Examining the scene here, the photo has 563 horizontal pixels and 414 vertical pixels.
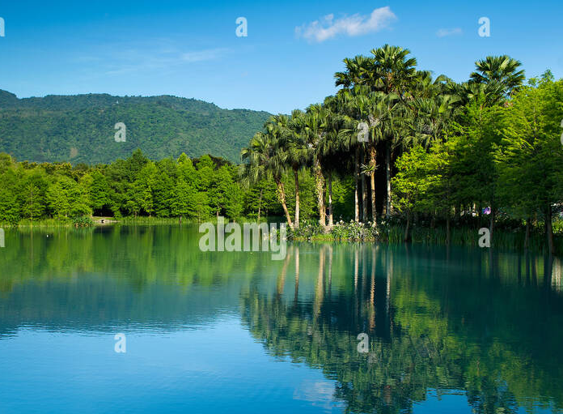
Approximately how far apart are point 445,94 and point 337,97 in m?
10.7

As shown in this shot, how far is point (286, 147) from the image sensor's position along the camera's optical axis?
66735 millimetres

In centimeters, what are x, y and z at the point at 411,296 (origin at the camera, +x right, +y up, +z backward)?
(460, -320, -2430)

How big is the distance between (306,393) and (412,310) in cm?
986

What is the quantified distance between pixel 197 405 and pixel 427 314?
35.6ft

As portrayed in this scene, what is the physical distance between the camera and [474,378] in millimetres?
12926

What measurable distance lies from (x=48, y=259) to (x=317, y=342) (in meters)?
29.0

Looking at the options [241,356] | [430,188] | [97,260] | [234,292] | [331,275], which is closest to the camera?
[241,356]

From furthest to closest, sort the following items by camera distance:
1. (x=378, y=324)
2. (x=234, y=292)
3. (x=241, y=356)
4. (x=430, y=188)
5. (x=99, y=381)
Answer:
(x=430, y=188)
(x=234, y=292)
(x=378, y=324)
(x=241, y=356)
(x=99, y=381)

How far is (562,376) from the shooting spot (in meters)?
13.1

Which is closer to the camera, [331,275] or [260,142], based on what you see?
[331,275]

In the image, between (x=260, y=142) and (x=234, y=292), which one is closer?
(x=234, y=292)

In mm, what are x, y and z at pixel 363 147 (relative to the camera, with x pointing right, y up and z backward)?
(7490, 5391, -64096)

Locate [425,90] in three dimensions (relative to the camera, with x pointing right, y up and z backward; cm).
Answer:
(1380, 1110, -6838)

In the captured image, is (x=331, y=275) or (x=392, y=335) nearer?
(x=392, y=335)

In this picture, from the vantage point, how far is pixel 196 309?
848 inches

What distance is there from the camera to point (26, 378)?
1254 cm

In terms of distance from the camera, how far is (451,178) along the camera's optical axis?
5622cm

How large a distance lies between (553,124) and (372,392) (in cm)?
3434

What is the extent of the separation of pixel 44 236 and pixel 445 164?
4557cm

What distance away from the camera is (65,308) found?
21.4 m

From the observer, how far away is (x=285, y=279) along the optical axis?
30478 mm

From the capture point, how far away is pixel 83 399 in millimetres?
11286
